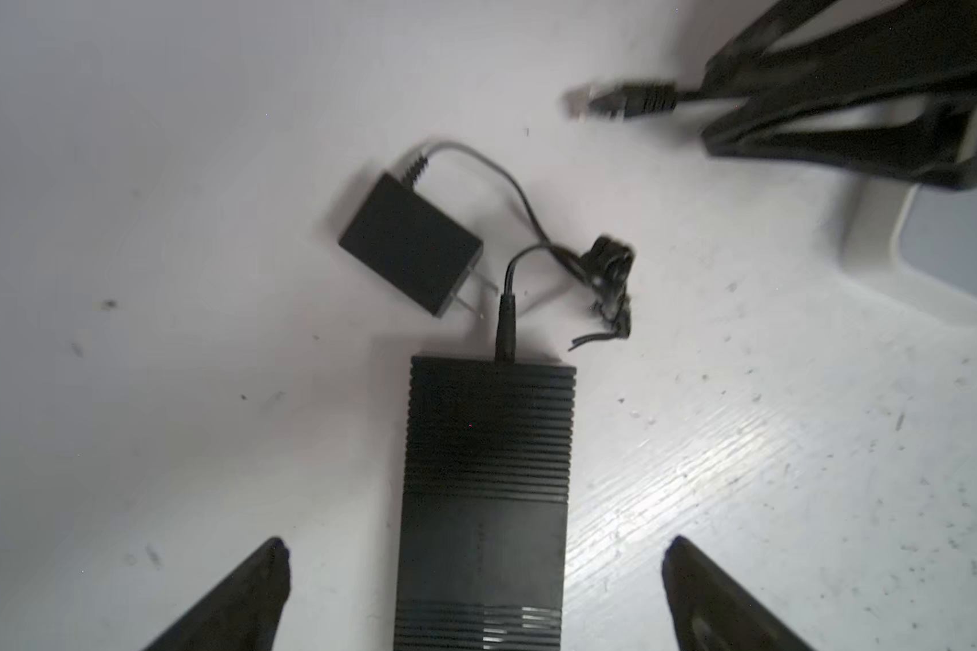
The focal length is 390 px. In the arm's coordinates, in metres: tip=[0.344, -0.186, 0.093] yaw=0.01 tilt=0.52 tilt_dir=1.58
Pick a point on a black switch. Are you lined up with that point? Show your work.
Black switch: at (483, 475)
Where the gripper would land: (469, 483)
Error right in the picture ~ 0.005 m
Error up in the picture ~ 0.003 m
Picture right, in the arm's axes = (cos(yaw), sin(yaw)) = (cos(0.01), sin(0.01)) = (1.000, 0.010)
Picture up, in the arm's axes = (-sin(yaw), cos(yaw)) = (-0.010, 1.000)
Move = error right * picture right + error up * picture up = 0.005 * (1.000, 0.010) + 0.003 * (-0.010, 1.000) = (0.005, 0.003) m
Goal = tip + move = (0.344, -0.186) + (0.005, 0.003) = (0.349, -0.183) m
Distance to move = sqrt(0.005**2 + 0.003**2) = 0.006 m
Lined up (within 0.02 m)? 0.006 < 0.02, so yes
